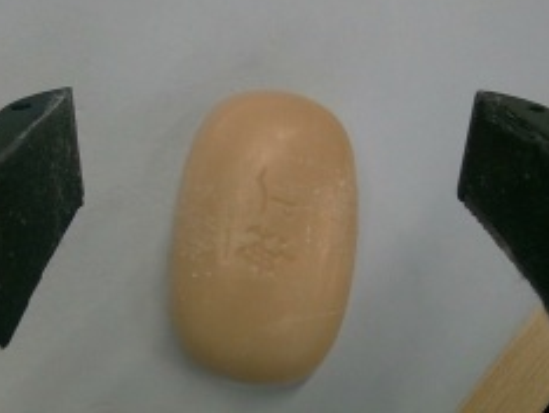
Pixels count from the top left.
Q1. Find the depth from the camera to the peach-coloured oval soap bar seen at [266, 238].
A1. ~14.9 cm

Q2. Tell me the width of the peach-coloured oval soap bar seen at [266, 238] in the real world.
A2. ~5.5 cm

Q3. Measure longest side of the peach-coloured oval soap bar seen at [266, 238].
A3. ~8.8 cm

